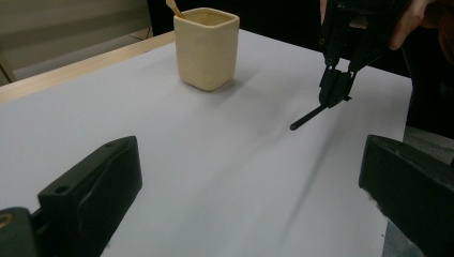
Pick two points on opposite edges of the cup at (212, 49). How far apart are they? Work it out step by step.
True span ≈ 9.8 cm
Edges: (176, 49), (237, 49)
Span in pixels = 237 − 176 = 61 px
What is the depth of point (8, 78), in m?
1.19
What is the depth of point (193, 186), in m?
0.25
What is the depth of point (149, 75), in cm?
42.4
